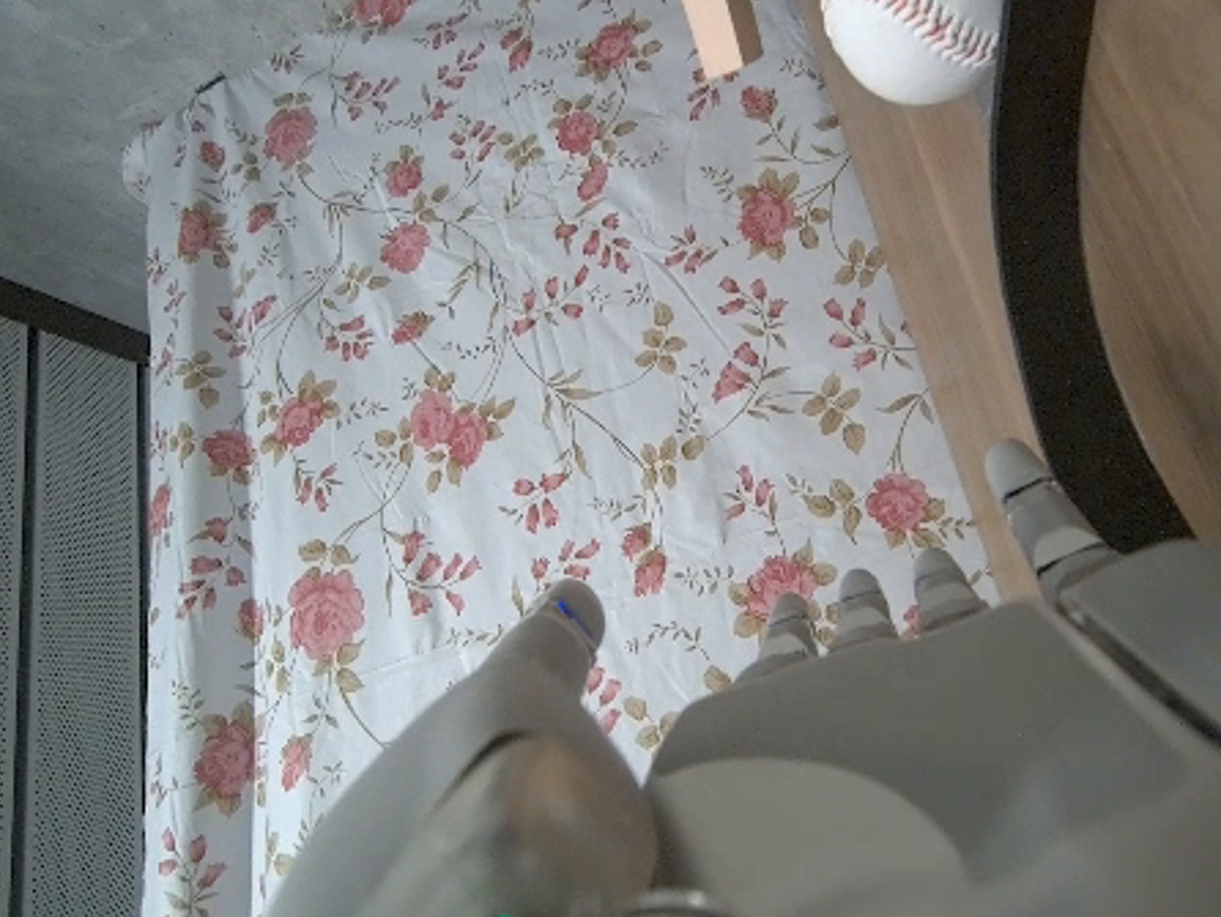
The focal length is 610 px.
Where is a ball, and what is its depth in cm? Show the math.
Location: (918, 34)
Opposite edges: (830, 42), (997, 42)
Span in pixels = 997 - 830 = 167 px
Actual span: about 5.3 cm
Depth = focal length * actual span / span in pixels = 610 * 5.3 / 167 = 19.4 cm
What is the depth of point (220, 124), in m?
0.83
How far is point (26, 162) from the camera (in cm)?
104.5
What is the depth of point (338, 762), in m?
0.56
